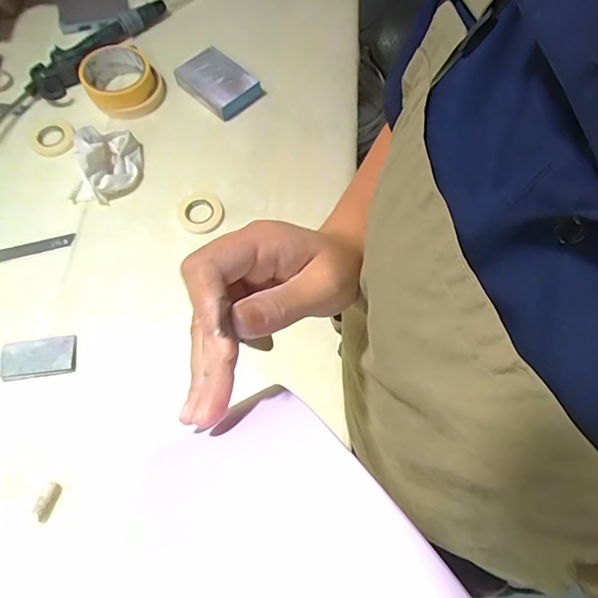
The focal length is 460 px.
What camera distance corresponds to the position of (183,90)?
2.021 ft

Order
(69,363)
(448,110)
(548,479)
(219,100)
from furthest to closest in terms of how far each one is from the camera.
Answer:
1. (219,100)
2. (69,363)
3. (448,110)
4. (548,479)

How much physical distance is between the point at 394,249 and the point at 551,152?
0.073 meters

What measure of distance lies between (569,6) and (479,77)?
51 millimetres

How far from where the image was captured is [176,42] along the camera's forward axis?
2.234 feet

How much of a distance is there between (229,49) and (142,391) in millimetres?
510

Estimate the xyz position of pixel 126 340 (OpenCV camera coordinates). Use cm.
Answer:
(-19.1, 4.6, 50.7)

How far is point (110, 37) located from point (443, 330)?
0.676m

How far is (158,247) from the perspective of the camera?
1.769ft

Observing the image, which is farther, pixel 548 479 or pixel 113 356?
pixel 113 356

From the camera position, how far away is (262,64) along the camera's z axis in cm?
68.4

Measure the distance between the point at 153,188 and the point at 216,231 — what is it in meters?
0.098

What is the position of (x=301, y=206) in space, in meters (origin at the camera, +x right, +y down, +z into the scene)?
(0.004, -0.120, 0.594)

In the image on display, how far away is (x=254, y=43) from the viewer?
2.251 ft

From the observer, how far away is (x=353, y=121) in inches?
24.61

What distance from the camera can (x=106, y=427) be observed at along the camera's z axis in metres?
0.479

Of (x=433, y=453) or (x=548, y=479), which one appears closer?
(x=548, y=479)

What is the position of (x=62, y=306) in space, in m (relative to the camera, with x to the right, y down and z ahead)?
(-0.259, 0.008, 0.501)

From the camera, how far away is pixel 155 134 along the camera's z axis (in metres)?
0.605

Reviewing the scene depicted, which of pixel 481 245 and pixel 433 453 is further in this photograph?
pixel 433 453

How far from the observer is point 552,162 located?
161 millimetres

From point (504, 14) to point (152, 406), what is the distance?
454mm

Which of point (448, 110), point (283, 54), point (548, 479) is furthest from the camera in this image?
point (283, 54)
